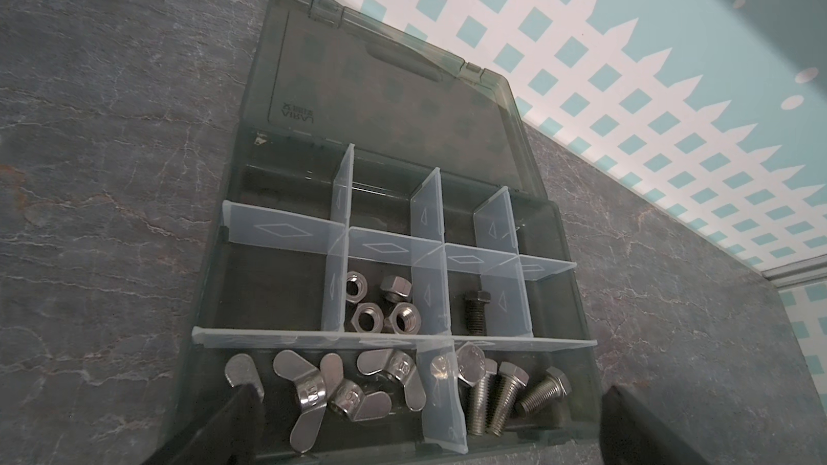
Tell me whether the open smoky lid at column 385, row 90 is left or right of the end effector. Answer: left
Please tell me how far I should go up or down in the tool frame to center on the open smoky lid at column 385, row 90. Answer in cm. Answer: In the gripper frame, the vertical correction needed to align with the open smoky lid at column 385, row 90 is 3.0 cm up.
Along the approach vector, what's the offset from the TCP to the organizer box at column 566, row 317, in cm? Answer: 18.2 cm ahead.
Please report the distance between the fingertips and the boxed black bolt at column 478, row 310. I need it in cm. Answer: The gap is 21.6 cm.
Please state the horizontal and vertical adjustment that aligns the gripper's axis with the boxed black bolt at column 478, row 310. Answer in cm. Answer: It's 4.9 cm to the right and 12.1 cm down in the gripper's frame.
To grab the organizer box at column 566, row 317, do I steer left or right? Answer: Right, as far as I can tell.
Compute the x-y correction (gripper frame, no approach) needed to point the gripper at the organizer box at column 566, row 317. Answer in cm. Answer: To center the organizer box at column 566, row 317 on the tool axis, the gripper moves 13.4 cm to the right and 13.9 cm down.
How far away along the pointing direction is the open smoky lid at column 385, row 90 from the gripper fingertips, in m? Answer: 0.326 m or so.
